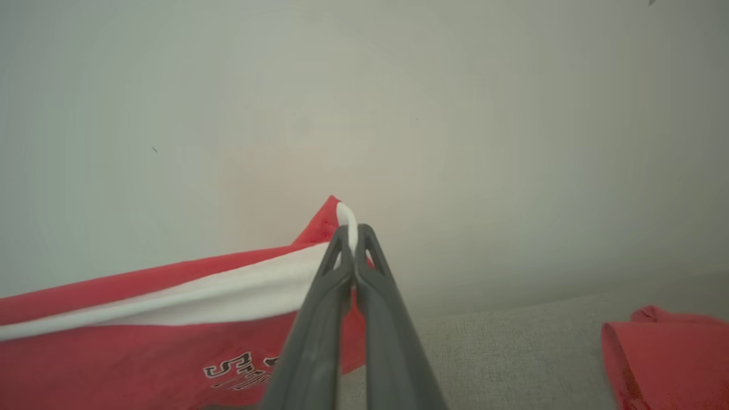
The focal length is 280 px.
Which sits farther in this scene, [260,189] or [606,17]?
[260,189]

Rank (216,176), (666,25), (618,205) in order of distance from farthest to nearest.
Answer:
1. (216,176)
2. (618,205)
3. (666,25)

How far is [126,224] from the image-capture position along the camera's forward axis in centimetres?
49.2

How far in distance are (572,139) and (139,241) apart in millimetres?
687

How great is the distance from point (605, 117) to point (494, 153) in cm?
11.5

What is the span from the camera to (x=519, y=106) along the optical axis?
30.2cm

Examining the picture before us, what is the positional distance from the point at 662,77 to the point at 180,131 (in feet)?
1.90

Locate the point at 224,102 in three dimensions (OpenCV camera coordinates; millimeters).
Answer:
(-186, -166, 366)

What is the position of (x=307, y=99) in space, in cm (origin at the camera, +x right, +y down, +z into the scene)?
(-7.1, -15.8, 34.4)

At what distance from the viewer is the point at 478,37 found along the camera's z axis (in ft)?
0.93

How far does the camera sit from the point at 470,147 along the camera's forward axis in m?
0.33

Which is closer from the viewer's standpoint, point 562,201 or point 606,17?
point 606,17

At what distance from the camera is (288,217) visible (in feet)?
1.38

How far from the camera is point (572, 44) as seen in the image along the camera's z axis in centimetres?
26.8

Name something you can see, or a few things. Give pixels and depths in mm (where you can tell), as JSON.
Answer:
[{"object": "folded red cloth", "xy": [667, 353]}, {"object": "wall", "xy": [456, 114], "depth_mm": 318}]

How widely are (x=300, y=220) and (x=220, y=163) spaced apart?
0.14m

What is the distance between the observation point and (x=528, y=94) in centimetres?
29.5

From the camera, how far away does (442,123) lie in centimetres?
32.5
